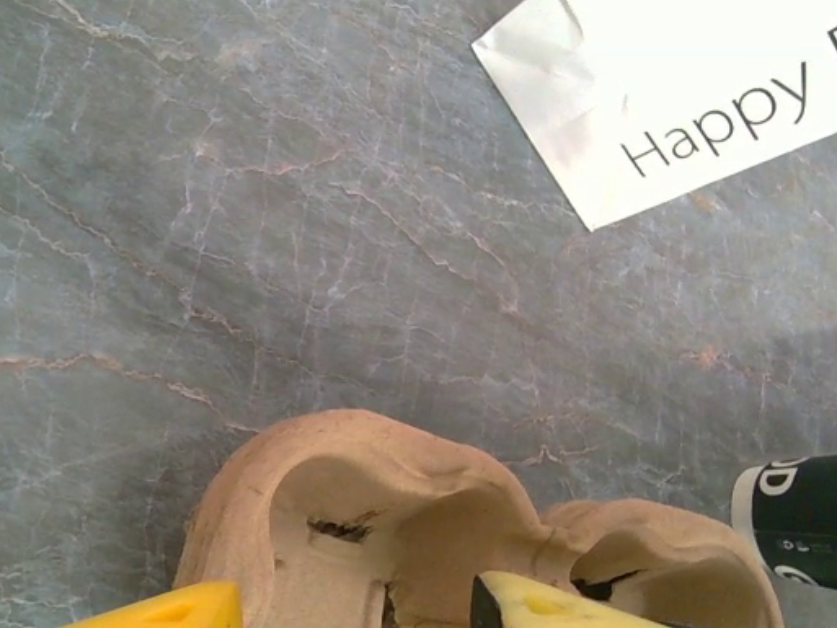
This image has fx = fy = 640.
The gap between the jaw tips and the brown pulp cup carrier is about 107 mm.
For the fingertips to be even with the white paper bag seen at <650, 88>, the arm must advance 223 mm.
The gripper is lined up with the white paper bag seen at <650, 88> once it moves 122 mm right and 63 mm up.
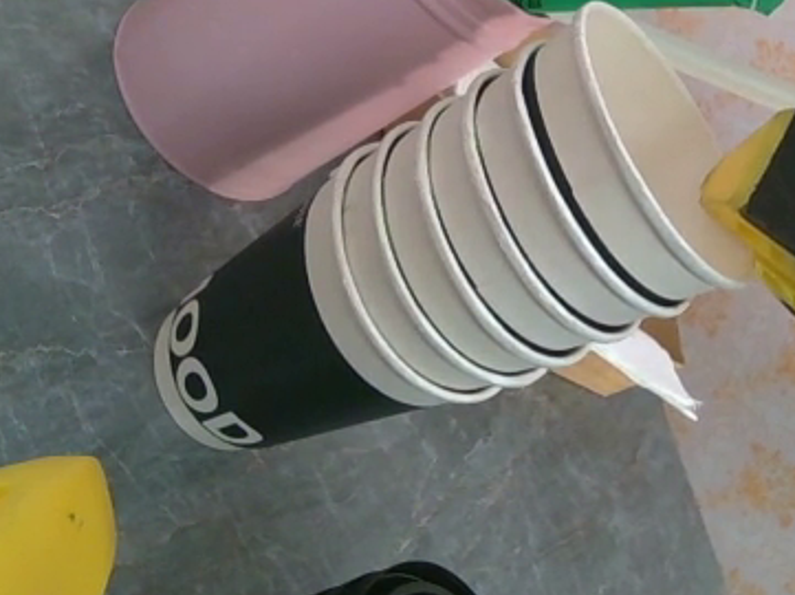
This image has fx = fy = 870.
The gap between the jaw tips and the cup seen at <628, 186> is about 125 mm.
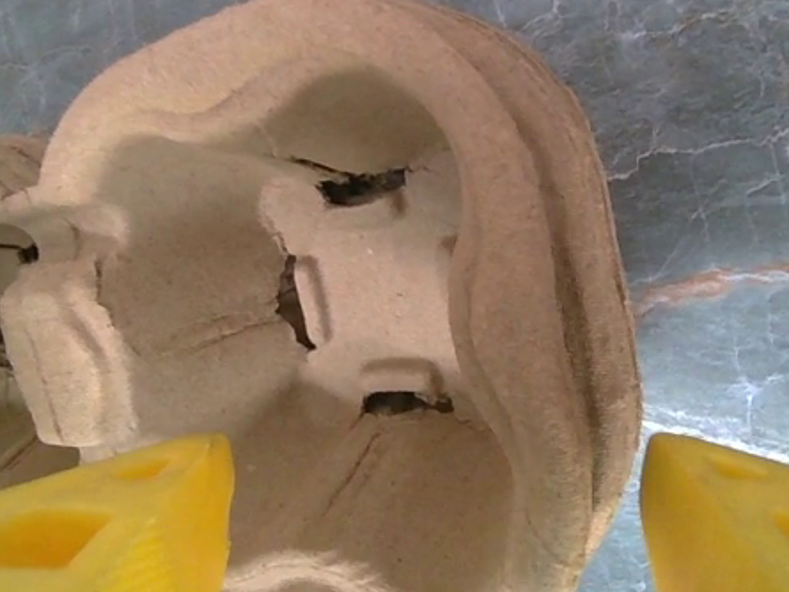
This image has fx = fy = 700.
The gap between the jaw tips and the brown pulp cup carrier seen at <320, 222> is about 72 mm.
